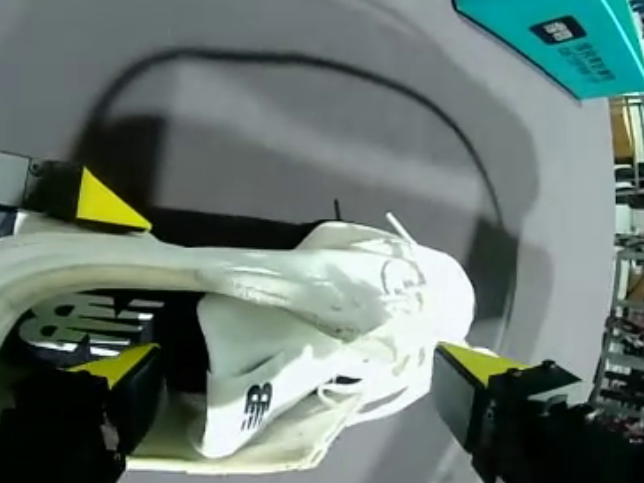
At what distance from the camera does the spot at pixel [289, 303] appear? 12.8 cm
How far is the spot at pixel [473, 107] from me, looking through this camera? 31.3 cm
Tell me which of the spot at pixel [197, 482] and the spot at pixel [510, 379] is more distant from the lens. the spot at pixel [197, 482]
